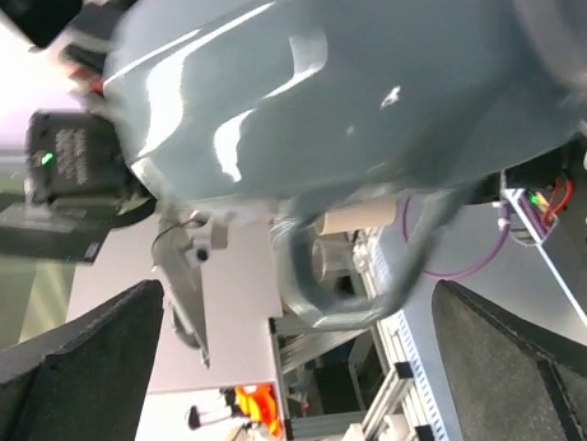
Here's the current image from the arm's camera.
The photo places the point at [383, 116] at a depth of 10 centimetres.
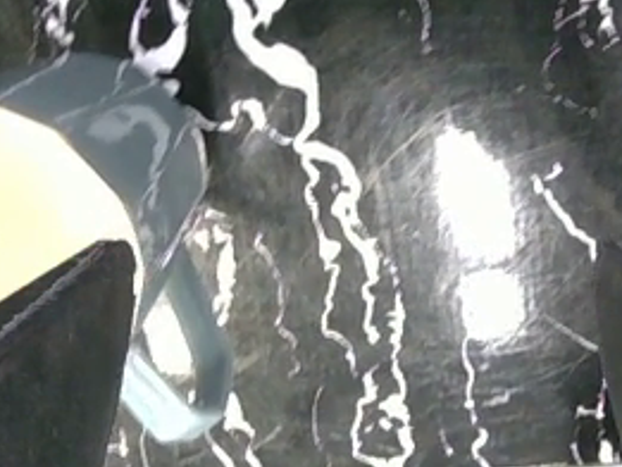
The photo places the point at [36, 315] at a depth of 11 centimetres.
